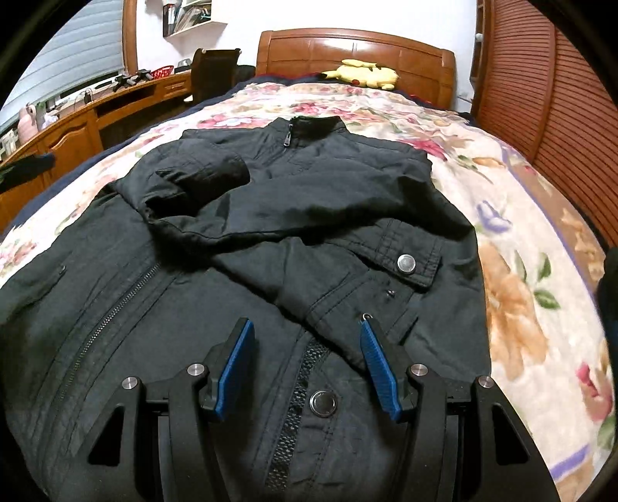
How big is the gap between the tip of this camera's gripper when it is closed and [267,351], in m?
0.023

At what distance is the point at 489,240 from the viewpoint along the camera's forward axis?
242 mm

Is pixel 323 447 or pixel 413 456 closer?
pixel 413 456

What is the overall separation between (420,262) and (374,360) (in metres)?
0.094

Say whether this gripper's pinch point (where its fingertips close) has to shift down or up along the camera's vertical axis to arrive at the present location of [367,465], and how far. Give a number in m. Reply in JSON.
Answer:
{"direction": "down", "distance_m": 0.052}

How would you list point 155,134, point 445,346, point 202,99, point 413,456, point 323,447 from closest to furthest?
point 413,456, point 323,447, point 445,346, point 155,134, point 202,99

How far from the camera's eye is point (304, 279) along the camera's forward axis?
0.147 meters

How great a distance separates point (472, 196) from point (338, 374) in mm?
354

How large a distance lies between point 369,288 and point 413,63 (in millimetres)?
1892

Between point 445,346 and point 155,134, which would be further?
point 155,134

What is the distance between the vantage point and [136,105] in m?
0.965

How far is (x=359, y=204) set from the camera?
7.09 inches

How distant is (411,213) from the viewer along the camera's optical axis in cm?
19.4

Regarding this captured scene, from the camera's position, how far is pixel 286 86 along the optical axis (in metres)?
1.196

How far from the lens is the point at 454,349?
0.400 feet

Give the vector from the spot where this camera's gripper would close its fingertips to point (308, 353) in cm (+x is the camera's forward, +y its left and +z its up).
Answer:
(-0.4, 0.0, -0.9)

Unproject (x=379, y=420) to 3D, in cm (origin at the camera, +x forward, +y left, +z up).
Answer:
(9.9, -3.4, -7.4)

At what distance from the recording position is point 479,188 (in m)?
0.346

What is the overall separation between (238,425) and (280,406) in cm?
2.2

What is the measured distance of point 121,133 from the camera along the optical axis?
3.263 feet

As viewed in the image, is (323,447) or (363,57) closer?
(323,447)

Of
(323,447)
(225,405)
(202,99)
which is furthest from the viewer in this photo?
(202,99)

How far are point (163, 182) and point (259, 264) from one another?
0.113m

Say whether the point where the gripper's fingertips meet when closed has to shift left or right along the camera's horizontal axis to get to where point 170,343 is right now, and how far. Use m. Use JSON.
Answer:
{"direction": "left", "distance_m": 0.078}

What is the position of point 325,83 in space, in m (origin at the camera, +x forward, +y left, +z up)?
(1.181, -0.106, 1.062)

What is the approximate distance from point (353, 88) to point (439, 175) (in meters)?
1.154

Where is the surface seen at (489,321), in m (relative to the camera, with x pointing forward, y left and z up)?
(0.160, -0.149, -0.046)
